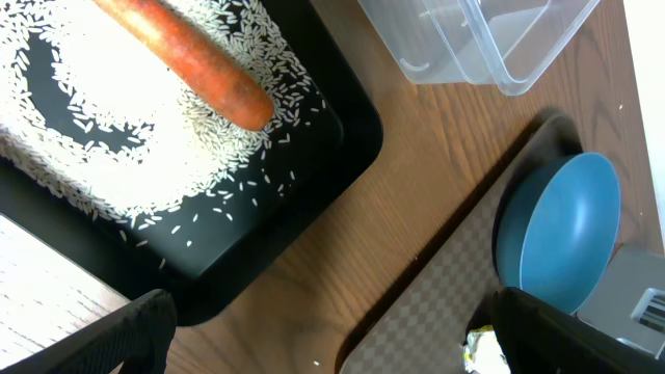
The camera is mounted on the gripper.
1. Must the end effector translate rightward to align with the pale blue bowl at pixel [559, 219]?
Yes
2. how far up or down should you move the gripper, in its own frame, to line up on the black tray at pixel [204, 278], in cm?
For the arm to point straight at the black tray at pixel [204, 278], its up/down shift in the end effector's frame is 8 cm down.
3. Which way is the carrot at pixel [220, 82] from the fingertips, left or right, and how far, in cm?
From here, 6 cm to the left.
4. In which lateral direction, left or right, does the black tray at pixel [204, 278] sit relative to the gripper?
left
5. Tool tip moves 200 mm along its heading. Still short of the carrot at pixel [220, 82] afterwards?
No
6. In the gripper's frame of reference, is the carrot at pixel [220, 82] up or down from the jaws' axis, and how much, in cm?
The TCP, moving up or down in the tool frame to center on the carrot at pixel [220, 82], needs to go 4 cm up.
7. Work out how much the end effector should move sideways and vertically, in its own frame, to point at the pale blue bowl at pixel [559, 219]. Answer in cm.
Shift 29 cm to the right and 15 cm down.
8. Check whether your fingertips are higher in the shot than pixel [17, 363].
Yes.
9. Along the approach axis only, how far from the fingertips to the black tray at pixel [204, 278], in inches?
Roughly 4 in.
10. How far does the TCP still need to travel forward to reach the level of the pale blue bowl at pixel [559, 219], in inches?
Roughly 12 in.
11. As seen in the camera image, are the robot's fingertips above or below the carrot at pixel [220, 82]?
In the camera image, the robot's fingertips are below the carrot at pixel [220, 82].
